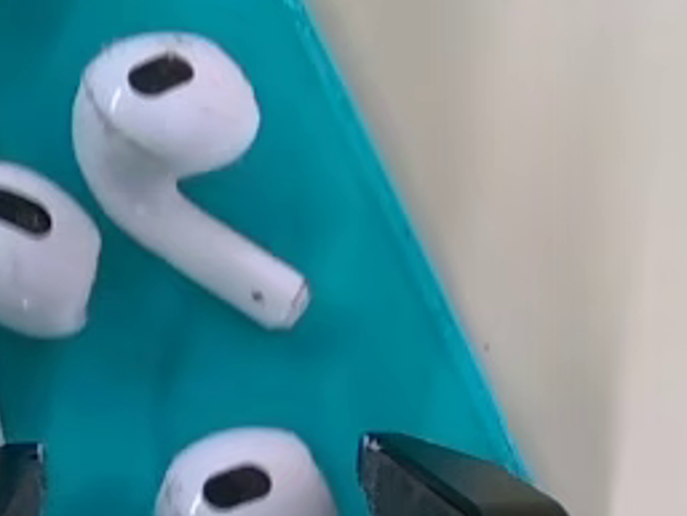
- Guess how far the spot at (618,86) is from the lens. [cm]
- ~13.7 centimeters
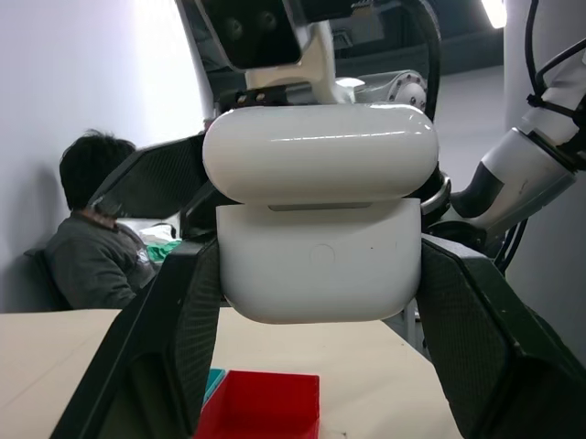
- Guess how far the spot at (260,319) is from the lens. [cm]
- ~8.8 centimeters
